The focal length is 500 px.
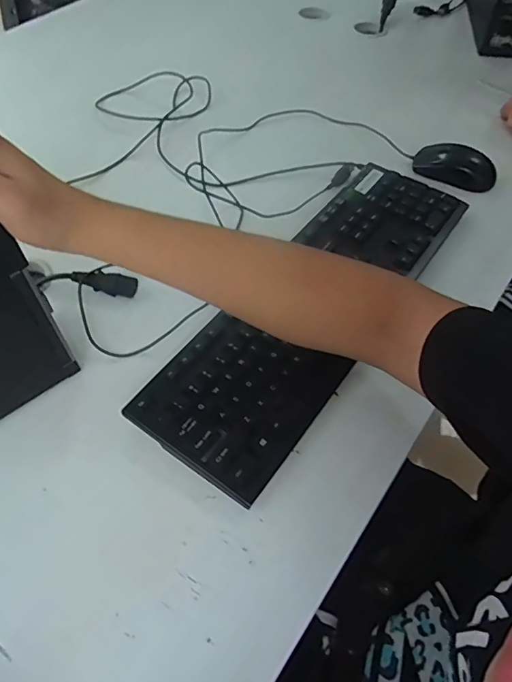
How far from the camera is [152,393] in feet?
1.405

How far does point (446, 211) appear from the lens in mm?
586

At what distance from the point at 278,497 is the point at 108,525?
0.136m

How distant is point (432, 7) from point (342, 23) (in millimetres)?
180

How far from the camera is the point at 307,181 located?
653 mm

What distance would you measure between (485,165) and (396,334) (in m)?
0.403

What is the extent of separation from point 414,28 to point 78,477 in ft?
3.194

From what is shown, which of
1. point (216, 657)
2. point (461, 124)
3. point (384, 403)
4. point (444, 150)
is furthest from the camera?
point (461, 124)

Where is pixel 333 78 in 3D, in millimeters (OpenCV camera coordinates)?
(159, -534, 1010)

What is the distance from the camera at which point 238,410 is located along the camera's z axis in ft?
1.379

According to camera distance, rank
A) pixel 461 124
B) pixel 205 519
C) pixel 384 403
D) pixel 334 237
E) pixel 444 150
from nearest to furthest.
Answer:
pixel 205 519
pixel 384 403
pixel 334 237
pixel 444 150
pixel 461 124

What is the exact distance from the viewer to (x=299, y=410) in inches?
16.71

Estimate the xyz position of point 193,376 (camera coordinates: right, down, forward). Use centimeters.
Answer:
(-5.6, 3.1, 43.8)

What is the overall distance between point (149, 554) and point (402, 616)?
21.9cm

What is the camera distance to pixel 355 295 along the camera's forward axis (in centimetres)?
37.1

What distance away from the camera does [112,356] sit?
1.596 ft

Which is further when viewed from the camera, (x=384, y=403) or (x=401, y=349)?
(x=384, y=403)

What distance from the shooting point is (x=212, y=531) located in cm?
38.4

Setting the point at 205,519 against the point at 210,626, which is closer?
the point at 210,626

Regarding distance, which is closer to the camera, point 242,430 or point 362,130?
point 242,430

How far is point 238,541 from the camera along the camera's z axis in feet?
1.247

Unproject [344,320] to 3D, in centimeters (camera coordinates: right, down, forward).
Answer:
(6.7, -1.6, 37.6)

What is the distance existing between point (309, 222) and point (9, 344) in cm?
33.5
